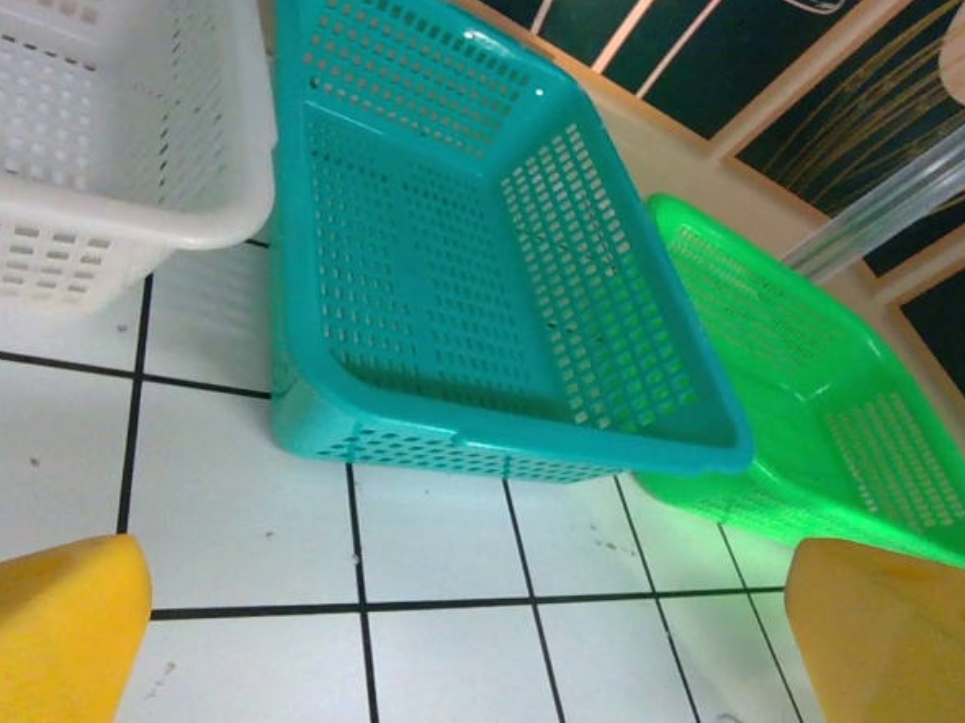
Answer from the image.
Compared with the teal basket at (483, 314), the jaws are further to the left in the image.
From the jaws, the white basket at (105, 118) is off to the left as seen in the photo.
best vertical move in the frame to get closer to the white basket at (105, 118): up
